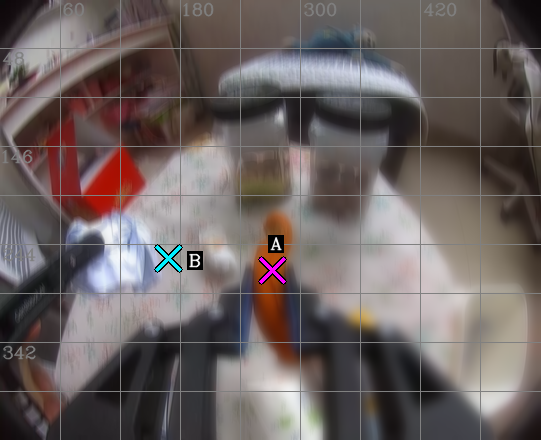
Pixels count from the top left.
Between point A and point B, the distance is 9.2 in.
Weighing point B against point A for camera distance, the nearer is point A.
